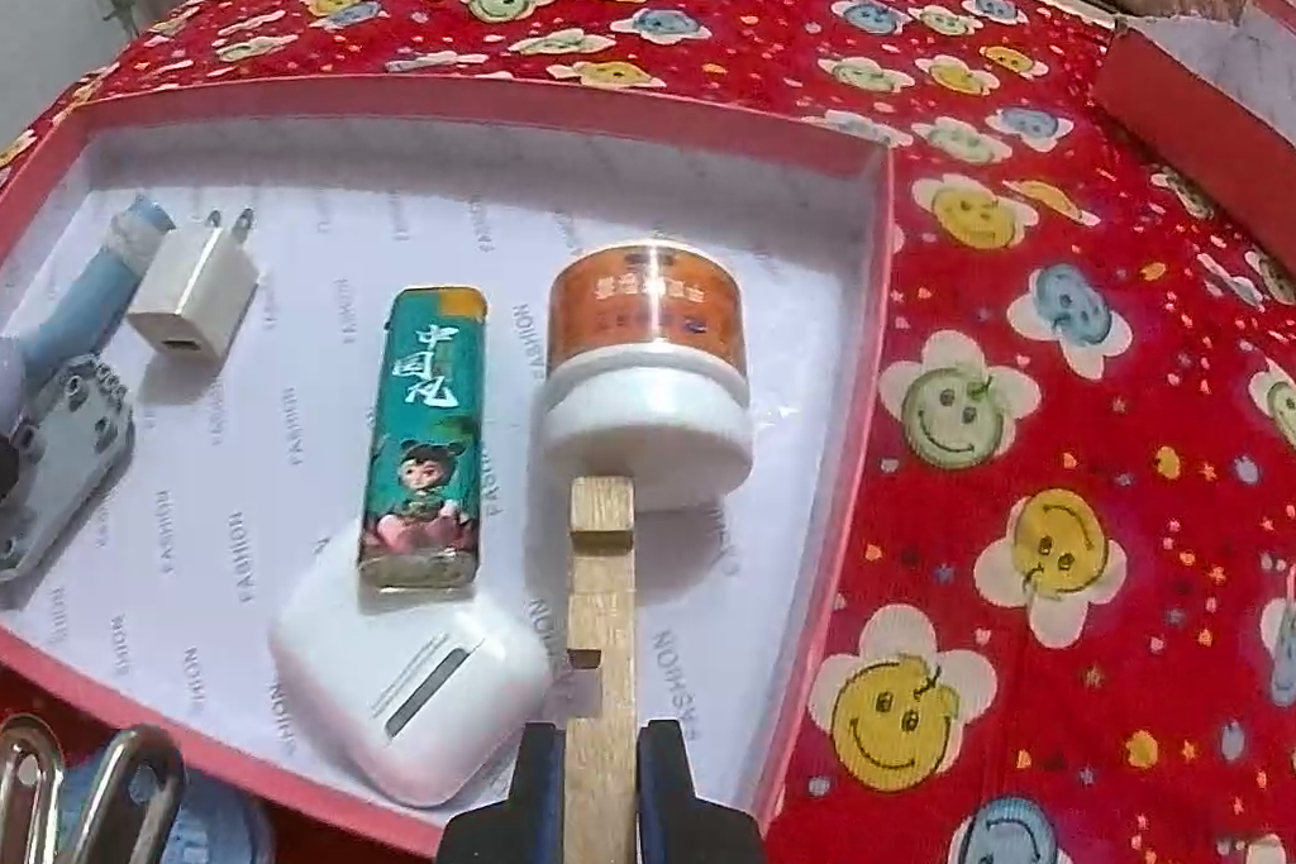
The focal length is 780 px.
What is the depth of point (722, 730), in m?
0.154
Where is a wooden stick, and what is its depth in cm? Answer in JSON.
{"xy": [601, 659], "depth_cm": 13.1}
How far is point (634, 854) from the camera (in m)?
0.116
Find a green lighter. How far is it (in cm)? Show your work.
Location: (430, 457)
Edge pixels: (371, 438), (481, 442)
Size in the image = √((481 − 371)² + (442 − 438)²) = 110 px
Actual size ≈ 2.3 cm
Distance from the camera = focal length × actual size ÷ size in the image = 780 × 2.3 ÷ 110 = 16.3 cm
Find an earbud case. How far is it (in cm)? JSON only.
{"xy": [411, 685], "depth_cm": 14.2}
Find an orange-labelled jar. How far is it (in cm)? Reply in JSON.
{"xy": [648, 375], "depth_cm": 13.6}
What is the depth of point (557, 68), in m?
0.239
